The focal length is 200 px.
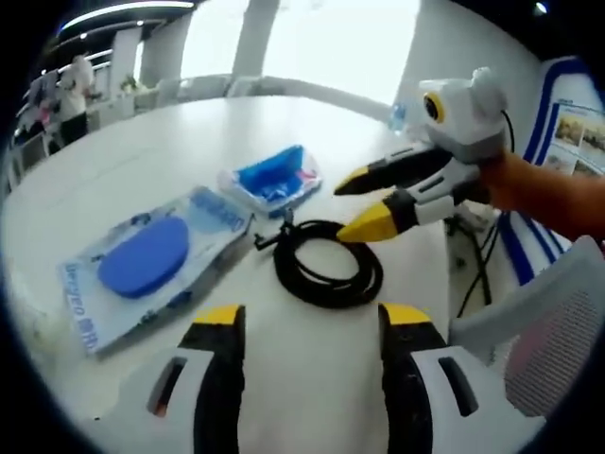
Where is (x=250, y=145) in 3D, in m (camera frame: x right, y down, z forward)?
(-0.131, -0.166, 0.398)

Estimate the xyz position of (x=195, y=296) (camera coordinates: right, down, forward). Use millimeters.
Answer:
(-93, 60, 135)

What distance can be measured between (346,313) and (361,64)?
7.881 ft

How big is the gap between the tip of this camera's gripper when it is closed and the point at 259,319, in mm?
45

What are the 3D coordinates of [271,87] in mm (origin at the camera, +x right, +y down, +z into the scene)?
(-515, -1787, 2200)

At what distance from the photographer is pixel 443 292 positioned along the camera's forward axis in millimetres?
191

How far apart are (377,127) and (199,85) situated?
216.7cm

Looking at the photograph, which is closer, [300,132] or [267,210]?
[267,210]

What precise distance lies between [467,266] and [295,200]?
6.472 feet

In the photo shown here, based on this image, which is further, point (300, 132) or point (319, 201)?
point (300, 132)

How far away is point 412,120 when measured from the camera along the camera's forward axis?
1724 millimetres

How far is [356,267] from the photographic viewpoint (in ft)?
0.66

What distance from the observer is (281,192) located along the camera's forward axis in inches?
9.76

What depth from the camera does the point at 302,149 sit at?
303 mm

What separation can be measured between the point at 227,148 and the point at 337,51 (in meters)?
2.26

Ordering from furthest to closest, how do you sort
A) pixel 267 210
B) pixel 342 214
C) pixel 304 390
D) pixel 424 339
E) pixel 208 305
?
1. pixel 342 214
2. pixel 267 210
3. pixel 208 305
4. pixel 304 390
5. pixel 424 339

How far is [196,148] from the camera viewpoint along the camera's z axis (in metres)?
0.34

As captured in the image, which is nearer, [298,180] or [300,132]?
[298,180]

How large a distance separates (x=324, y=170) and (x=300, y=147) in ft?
0.28

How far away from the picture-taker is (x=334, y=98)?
1.99 meters

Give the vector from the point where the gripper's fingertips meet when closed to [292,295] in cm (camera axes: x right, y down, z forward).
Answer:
(-1.2, 1.1, 3.6)

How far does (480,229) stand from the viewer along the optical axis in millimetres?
1154

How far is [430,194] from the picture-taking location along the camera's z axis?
0.13m

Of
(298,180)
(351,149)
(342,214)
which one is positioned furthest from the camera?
(351,149)

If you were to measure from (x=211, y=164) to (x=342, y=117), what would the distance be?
958 mm

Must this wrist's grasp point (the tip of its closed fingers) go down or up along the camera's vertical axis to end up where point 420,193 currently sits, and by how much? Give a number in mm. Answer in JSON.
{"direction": "up", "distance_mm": 72}

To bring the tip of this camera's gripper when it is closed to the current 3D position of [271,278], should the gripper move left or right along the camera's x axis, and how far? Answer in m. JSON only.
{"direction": "left", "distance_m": 0.031}
